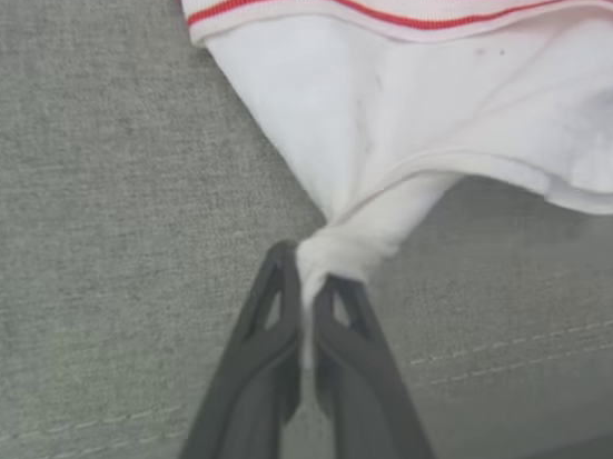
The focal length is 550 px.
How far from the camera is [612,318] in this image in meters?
0.188

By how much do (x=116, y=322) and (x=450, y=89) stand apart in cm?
11.9

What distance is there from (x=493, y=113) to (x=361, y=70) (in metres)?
0.040

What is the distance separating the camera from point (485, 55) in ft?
0.528

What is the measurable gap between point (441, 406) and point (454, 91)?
0.339 feet

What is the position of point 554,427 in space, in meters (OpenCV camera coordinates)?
(0.089, 0.071, 0.190)

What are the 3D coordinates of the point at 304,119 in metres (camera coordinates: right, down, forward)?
(0.000, -0.030, 0.148)

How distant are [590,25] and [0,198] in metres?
0.183

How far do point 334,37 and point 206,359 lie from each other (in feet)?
0.337

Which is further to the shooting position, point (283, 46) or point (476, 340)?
point (476, 340)

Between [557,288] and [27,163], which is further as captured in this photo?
[557,288]

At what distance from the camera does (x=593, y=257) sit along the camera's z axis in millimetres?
186

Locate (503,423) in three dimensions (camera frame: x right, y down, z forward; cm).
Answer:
(6.9, 6.8, 18.7)

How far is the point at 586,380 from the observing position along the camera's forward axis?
0.624 ft

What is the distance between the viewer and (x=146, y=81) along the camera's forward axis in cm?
16.2

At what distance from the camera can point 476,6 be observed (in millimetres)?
165

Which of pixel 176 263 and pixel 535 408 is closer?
pixel 176 263

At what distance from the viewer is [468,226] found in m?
0.180

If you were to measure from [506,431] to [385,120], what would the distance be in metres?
0.118

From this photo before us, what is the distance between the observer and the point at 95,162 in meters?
0.160

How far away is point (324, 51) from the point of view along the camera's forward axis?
15.6 centimetres
